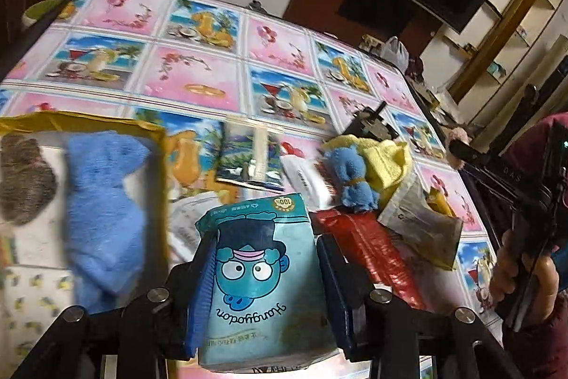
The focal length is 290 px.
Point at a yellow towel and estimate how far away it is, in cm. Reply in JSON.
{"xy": [384, 163], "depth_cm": 30.7}
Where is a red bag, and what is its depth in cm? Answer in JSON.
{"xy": [365, 250], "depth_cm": 25.9}
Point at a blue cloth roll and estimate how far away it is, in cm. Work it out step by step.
Position in the image: (353, 179)
Edges: (339, 147), (361, 212)
Apparent span = √((361 − 339)² + (212 − 147)²) = 69 px
Actual span ≈ 7.2 cm
Depth = focal length × actual span ÷ apparent span = 290 × 7.2 ÷ 69 = 30.3 cm
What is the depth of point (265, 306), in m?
0.091
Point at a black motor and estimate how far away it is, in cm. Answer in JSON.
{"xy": [371, 127], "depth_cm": 34.3}
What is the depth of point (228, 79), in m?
0.392
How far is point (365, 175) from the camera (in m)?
0.314
